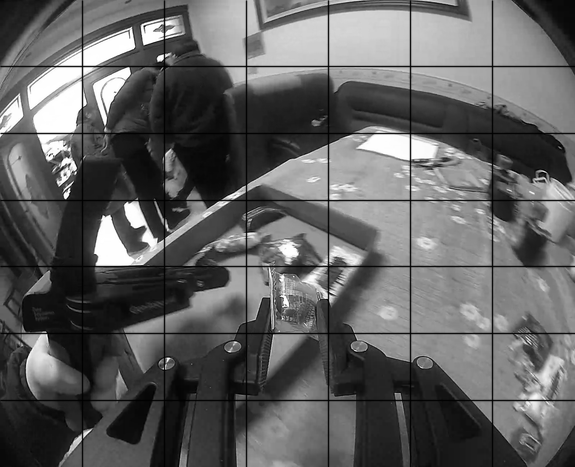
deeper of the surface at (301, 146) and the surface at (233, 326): the surface at (301, 146)
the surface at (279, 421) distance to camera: 0.14 meters
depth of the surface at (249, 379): 0.07 meters
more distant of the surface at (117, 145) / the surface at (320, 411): the surface at (117, 145)
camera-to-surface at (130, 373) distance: 0.15 meters
